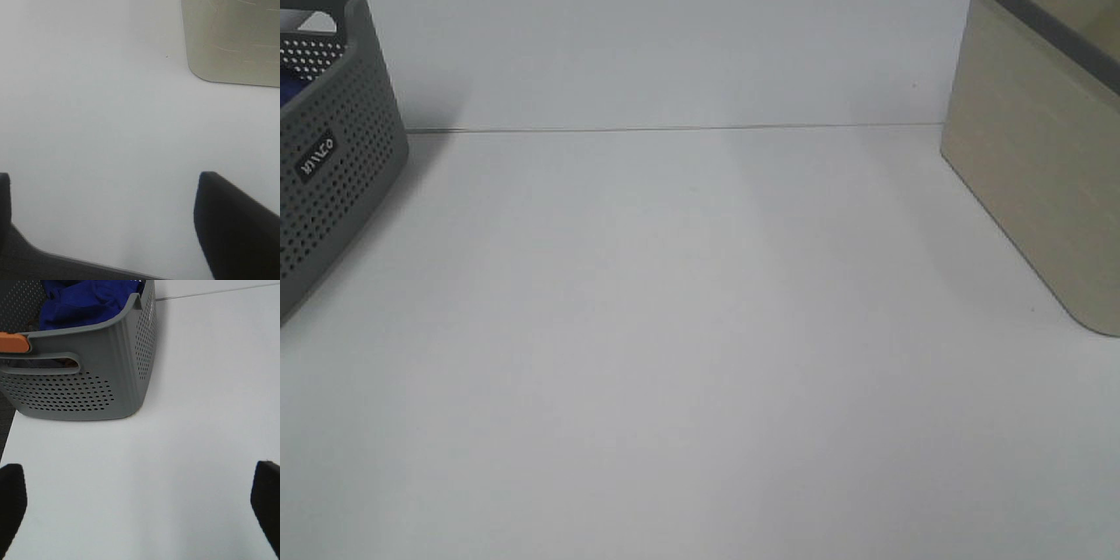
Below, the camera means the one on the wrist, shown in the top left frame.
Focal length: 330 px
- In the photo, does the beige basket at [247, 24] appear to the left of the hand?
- No
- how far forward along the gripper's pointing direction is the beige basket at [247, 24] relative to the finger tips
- 232 millimeters along the approach axis.
